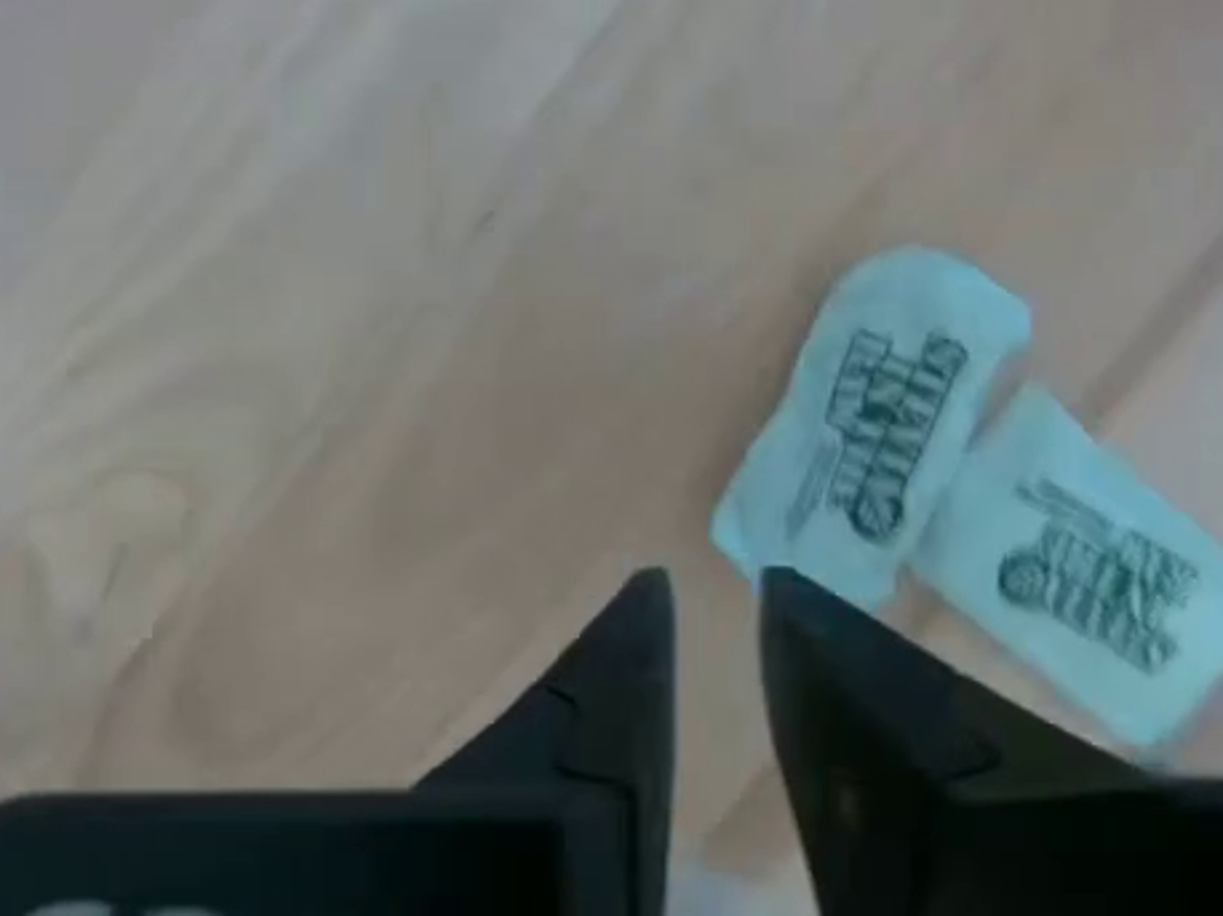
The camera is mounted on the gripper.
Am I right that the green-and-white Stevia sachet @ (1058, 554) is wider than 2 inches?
no
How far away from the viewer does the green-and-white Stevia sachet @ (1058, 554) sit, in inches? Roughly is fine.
5 inches
